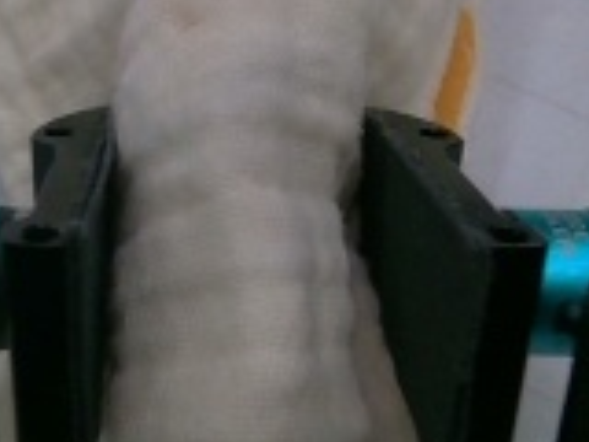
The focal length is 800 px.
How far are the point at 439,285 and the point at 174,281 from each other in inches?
0.96

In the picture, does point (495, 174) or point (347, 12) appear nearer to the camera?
point (347, 12)

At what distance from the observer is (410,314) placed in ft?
0.27

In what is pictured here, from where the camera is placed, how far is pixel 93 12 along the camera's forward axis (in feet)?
0.30

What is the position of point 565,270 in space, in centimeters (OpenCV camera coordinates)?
(2.4, 0.4, 7.7)

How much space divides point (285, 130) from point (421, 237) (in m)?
0.02

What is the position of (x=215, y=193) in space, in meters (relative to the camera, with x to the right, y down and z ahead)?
(-0.008, -0.003, 0.079)

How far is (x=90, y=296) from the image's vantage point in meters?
0.07

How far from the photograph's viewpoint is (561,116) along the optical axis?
0.12 metres

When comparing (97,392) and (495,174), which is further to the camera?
(495,174)

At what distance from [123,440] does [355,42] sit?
4.9 centimetres

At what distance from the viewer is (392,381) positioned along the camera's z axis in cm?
8.6

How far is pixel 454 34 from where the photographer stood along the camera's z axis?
0.393ft

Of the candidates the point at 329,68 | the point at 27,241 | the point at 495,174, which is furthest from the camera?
the point at 495,174

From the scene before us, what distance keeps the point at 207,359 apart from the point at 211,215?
14mm

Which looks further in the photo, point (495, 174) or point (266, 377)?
point (495, 174)

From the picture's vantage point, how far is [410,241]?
0.263 ft

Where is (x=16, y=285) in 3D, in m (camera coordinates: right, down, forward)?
(-0.024, 0.006, 0.066)

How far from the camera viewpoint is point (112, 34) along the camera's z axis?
90 mm

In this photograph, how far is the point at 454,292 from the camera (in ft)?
0.24

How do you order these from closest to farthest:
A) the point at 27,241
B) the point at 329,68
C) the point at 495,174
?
1. the point at 27,241
2. the point at 329,68
3. the point at 495,174

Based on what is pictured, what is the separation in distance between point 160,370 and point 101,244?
1.3 cm

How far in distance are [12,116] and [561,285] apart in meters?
0.07
